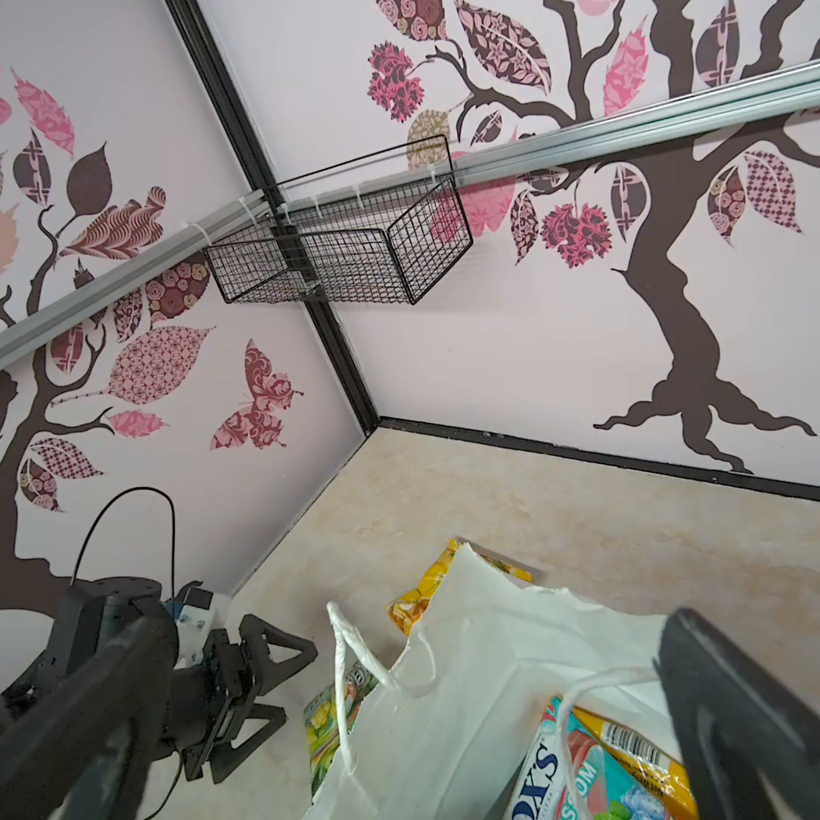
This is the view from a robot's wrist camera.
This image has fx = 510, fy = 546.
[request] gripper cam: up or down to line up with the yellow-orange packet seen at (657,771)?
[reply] Down.
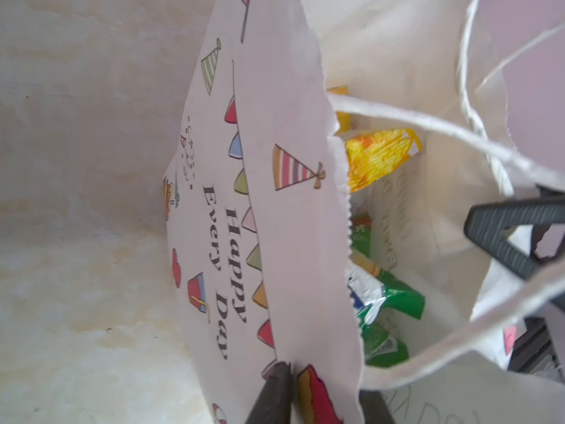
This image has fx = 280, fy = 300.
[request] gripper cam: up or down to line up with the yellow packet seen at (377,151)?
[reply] Up.
